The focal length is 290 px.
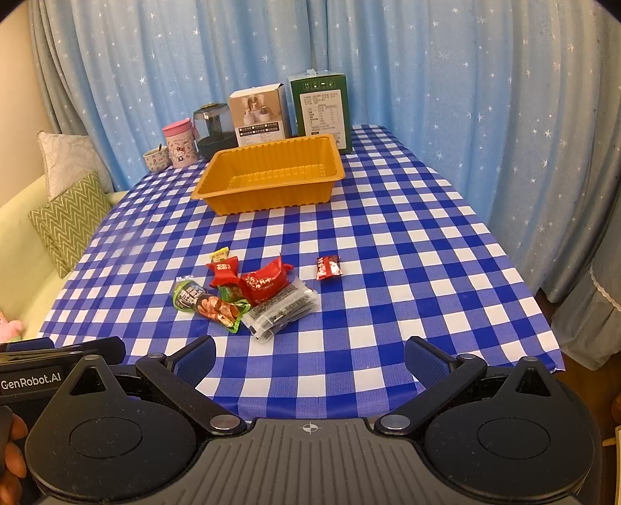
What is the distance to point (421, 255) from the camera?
0.387 meters

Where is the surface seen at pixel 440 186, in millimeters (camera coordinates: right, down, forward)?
(261, -165, 523)

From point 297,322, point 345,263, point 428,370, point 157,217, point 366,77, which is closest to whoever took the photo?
point 428,370

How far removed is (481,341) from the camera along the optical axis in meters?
0.272

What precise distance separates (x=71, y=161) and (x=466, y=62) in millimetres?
1750

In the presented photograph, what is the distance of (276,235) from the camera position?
1.522 ft

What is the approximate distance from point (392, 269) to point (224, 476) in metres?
0.360

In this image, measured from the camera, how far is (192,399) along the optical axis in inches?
2.50

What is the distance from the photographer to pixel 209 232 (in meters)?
0.499

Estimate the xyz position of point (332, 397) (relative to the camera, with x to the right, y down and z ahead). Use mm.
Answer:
(21, 123, 257)

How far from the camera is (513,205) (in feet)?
3.054

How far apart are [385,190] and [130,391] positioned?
1.756 ft

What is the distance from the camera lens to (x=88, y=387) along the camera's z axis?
6.4 cm

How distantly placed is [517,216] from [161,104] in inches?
61.30

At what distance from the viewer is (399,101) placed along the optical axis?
0.828 meters

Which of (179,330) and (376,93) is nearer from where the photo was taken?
(179,330)

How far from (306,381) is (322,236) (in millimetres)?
237

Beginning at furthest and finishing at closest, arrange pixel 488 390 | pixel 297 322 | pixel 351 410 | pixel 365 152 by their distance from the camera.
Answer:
pixel 365 152 → pixel 297 322 → pixel 351 410 → pixel 488 390

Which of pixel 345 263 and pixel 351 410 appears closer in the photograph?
pixel 351 410

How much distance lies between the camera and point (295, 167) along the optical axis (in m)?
0.635

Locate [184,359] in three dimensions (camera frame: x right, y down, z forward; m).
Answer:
(-0.046, 0.033, 0.096)

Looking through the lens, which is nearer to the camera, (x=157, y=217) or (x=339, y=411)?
(x=339, y=411)

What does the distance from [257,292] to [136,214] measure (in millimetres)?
480
